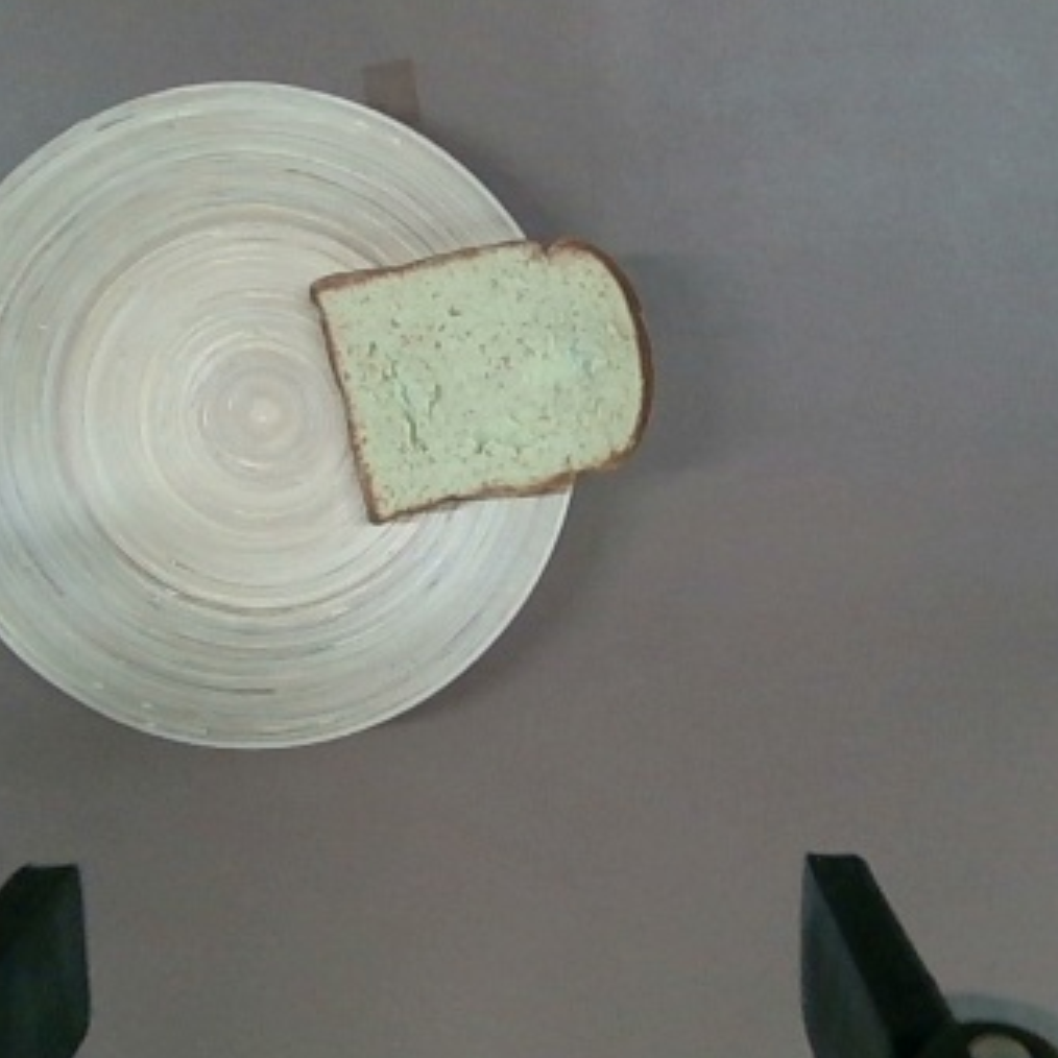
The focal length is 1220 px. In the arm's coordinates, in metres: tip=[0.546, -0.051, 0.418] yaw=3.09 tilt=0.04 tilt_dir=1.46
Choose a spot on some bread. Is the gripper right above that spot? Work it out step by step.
Bread: pixel (493, 364)
Where the gripper would land: (505, 460)
Error right in the picture: about -0.005 m
Error up in the picture: about 0.042 m
Picture right, in the arm's axes = (cos(yaw), sin(yaw)) = (cos(3.09), sin(3.09)) = (-0.999, 0.052)
Picture up, in the arm's axes = (-sin(yaw), cos(yaw)) = (-0.052, -0.999)
Move = error right * picture right + error up * picture up = -0.005 * (-0.999, 0.052) + 0.042 * (-0.052, -0.999) = (0.003, -0.042) m
Target = tip + move = (0.546, -0.051) + (0.003, -0.042) = (0.549, -0.093) m
Length of the move = sqrt(0.003^2 + (-0.042)^2) = 0.042 m
Lined up (within 0.02 m)? 0.042 >= 0.02, so no
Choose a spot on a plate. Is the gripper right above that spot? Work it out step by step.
Plate: pixel (129, 439)
Where the gripper would land: (505, 460)
Error right in the picture: about -0.179 m
Error up in the picture: about 0.007 m
Picture right, in the arm's axes = (cos(yaw), sin(yaw)) = (cos(3.09), sin(3.09)) = (-0.999, 0.052)
Picture up, in the arm's axes = (-sin(yaw), cos(yaw)) = (-0.052, -0.999)
Move = error right * picture right + error up * picture up = -0.179 * (-0.999, 0.052) + 0.007 * (-0.052, -0.999) = (0.178, -0.016) m
Target = tip + move = (0.546, -0.051) + (0.178, -0.016) = (0.724, -0.067) m
Length of the move = sqrt(0.178^2 + (-0.016)^2) = 0.179 m
Lined up (within 0.02 m)? 0.179 >= 0.02, so no
